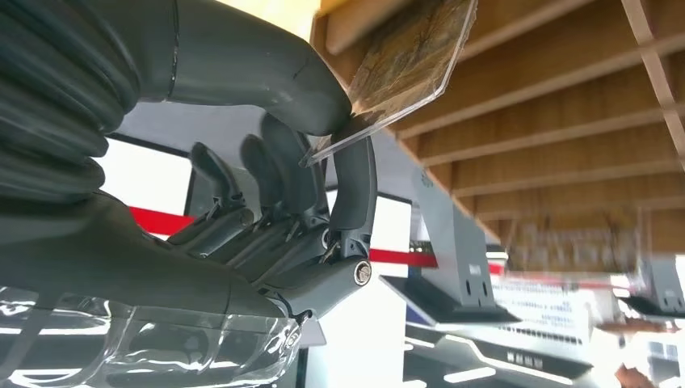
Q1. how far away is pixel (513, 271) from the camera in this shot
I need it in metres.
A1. 0.171

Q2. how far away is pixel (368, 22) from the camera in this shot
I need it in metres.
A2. 0.134

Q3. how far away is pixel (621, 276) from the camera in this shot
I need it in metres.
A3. 0.136

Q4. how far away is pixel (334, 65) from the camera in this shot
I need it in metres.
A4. 0.150

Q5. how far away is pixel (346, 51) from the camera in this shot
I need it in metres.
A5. 0.148

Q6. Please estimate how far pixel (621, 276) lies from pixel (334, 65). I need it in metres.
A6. 0.145

